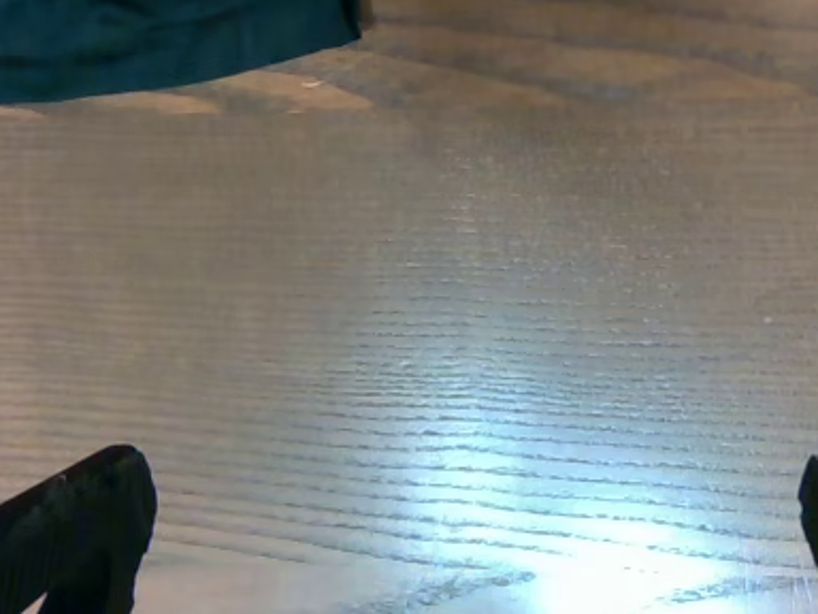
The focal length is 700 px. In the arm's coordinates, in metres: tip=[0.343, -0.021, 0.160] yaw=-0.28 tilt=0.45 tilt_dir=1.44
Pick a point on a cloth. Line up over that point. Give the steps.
Cloth: pixel (64, 11)
Going straight down, the gripper lands at: (510, 318)
Offset right in the image ~ -0.166 m
Offset up in the image ~ 0.114 m
Image right, in the arm's axes = (cos(yaw), sin(yaw)) = (cos(-0.28), sin(-0.28)) = (0.961, -0.276)
Image up, in the arm's axes = (-sin(yaw), cos(yaw)) = (0.276, 0.961)
Move = offset right * image right + offset up * image up = -0.166 * (0.961, -0.276) + 0.114 * (0.276, 0.961) = (-0.128, 0.155) m
New position = tip + move = (0.343, -0.021) + (-0.128, 0.155) = (0.215, 0.134) m
Length of the move = sqrt((-0.128)**2 + 0.155**2) = 0.201 m
Lined up before moving (within 0.02 m)? 0.201 >= 0.02, so no
